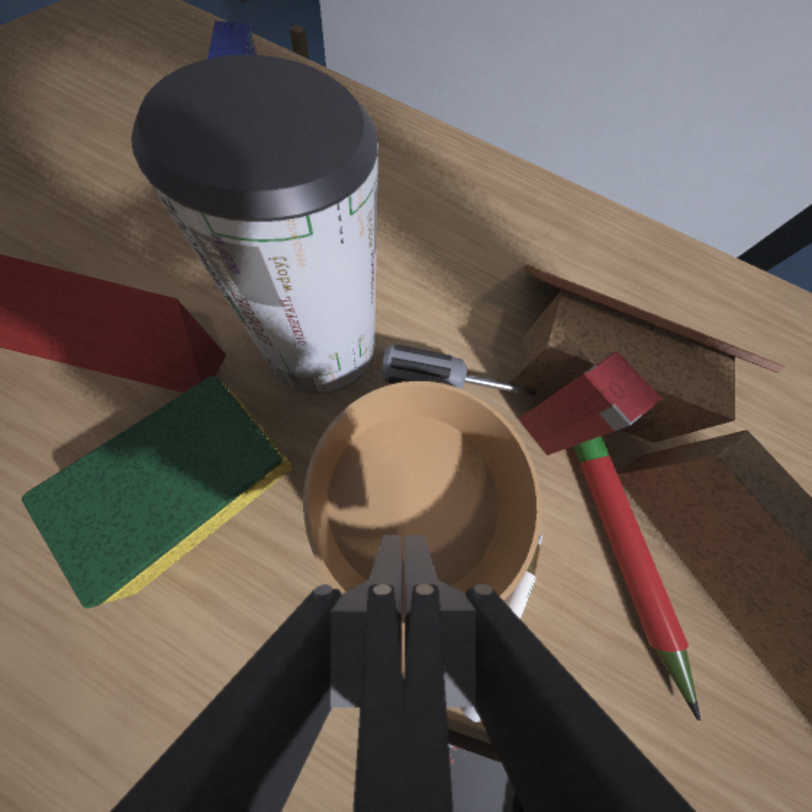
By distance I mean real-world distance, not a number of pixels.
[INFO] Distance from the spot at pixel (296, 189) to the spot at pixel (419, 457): 13.6 cm
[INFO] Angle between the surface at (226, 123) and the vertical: 90°
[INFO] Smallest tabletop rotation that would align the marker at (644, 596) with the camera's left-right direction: 78°
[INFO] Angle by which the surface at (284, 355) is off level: 90°
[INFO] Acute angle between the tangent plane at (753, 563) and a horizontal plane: 90°
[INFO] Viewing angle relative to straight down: 21°
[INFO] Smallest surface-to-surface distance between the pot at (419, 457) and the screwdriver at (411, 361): 1.0 cm
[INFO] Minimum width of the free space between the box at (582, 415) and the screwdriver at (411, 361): 0.5 cm
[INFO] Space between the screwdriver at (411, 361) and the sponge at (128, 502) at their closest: 6.9 cm
